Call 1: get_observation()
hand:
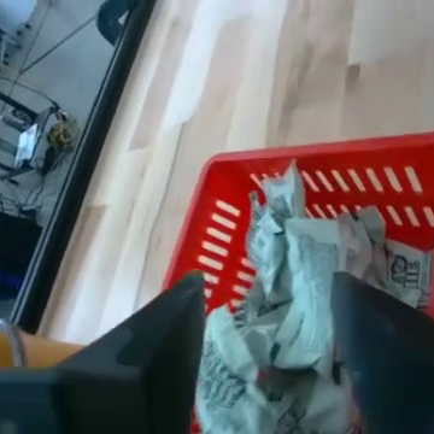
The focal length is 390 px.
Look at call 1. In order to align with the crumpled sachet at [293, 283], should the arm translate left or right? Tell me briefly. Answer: right
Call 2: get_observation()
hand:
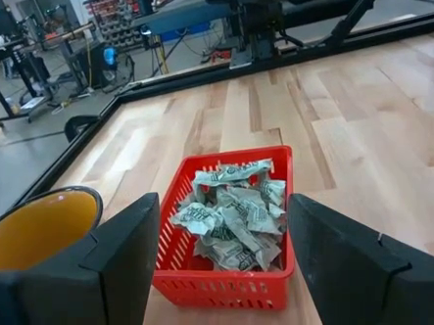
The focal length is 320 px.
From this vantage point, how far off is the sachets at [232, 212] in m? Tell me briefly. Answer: Somewhere near 0.248 meters.
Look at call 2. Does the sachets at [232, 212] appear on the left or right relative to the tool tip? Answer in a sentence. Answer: For the sachets at [232, 212], it's right.
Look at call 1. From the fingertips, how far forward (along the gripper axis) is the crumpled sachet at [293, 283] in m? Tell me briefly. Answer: 0.023 meters.
